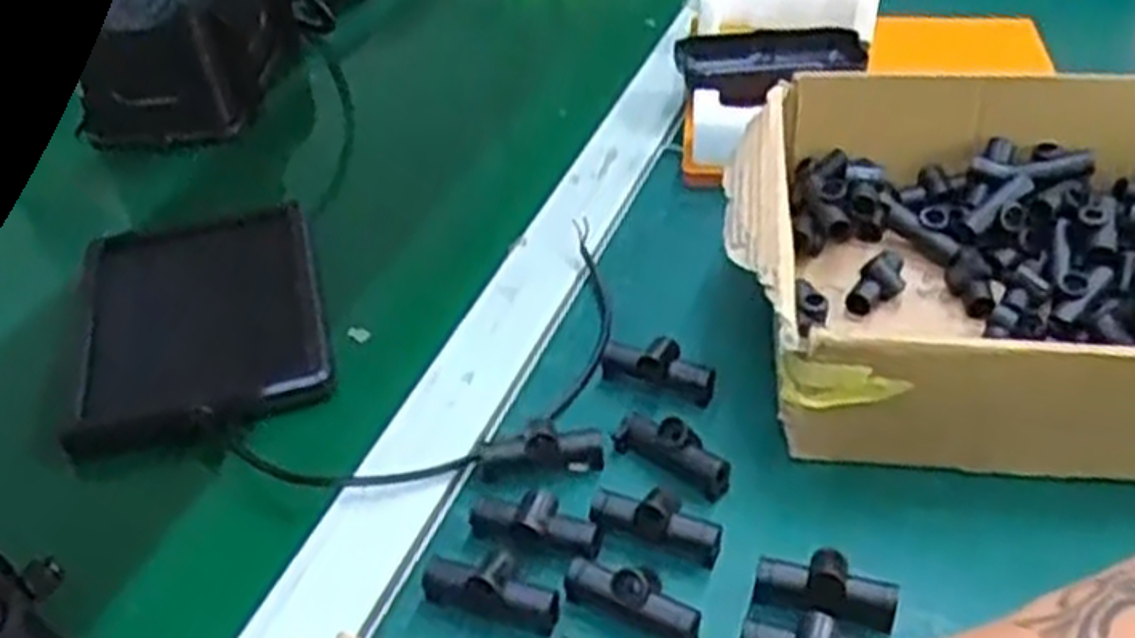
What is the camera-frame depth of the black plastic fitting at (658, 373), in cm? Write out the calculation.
Opposite edges: (605, 349), (715, 381)
Real span across the view: about 5.1 cm
Apparent span = sqrt((715 - 605)^2 + (381 - 349)^2) = 115 px
Focal length: about 1130 px
Depth = focal length * real span / apparent span = 1130 * 5.1 / 115 = 50.1 cm
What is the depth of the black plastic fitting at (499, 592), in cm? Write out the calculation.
Opposite edges: (426, 565), (559, 605)
Real span across the view: about 5.0 cm
Apparent span = sqrt((559 - 426)^2 + (605 - 565)^2) = 139 px
Depth = focal length * real span / apparent span = 1130 * 5.0 / 139 = 40.6 cm
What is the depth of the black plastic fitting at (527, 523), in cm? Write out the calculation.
Opposite edges: (470, 510), (601, 534)
Real span across the view: about 5.0 cm
Apparent span = sqrt((601 - 470)^2 + (534 - 510)^2) = 133 px
Depth = focal length * real span / apparent span = 1130 * 5.0 / 133 = 42.5 cm
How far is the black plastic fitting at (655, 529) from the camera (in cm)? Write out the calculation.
Opposite edges: (595, 495), (720, 542)
Real span across the view: about 5.1 cm
Apparent span = sqrt((720 - 595)^2 + (542 - 495)^2) = 134 px
Depth = focal length * real span / apparent span = 1130 * 5.1 / 134 = 43.0 cm
